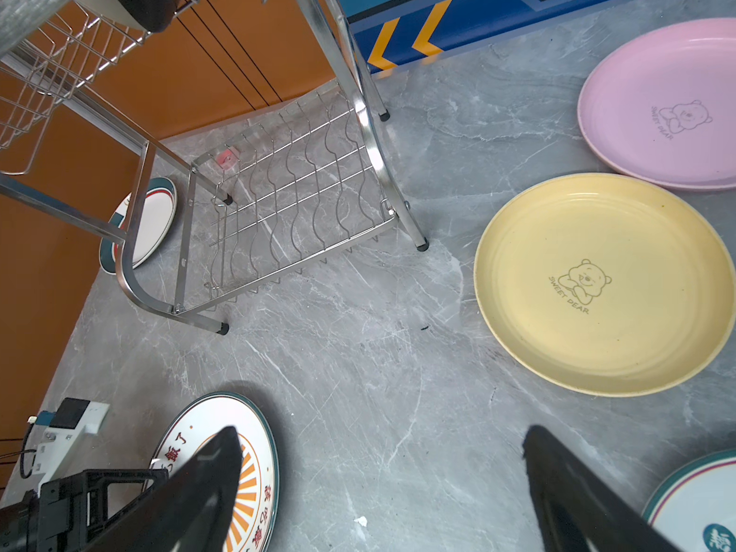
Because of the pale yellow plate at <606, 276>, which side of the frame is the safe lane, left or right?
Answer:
left
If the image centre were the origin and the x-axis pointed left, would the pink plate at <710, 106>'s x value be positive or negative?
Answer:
negative
